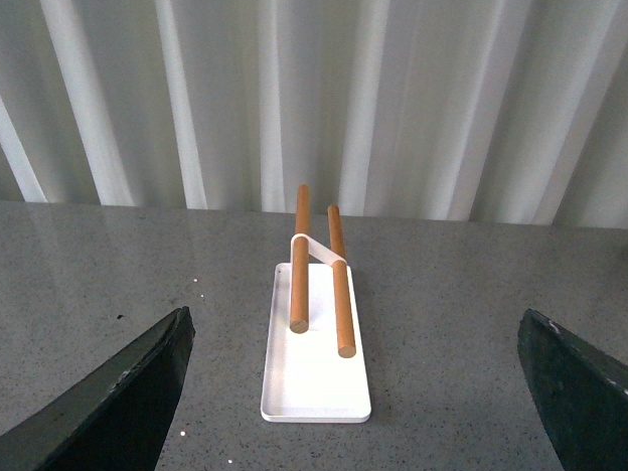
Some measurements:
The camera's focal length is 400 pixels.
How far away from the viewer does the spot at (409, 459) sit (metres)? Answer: About 0.349 m.
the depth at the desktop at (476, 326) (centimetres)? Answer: About 50.0 cm.
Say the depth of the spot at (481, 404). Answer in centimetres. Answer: About 40.1 cm.
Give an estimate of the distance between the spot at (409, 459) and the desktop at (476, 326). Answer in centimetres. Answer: About 21.0 cm.
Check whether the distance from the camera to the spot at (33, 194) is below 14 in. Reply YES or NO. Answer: NO.
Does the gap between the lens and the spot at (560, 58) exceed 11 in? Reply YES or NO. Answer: YES.
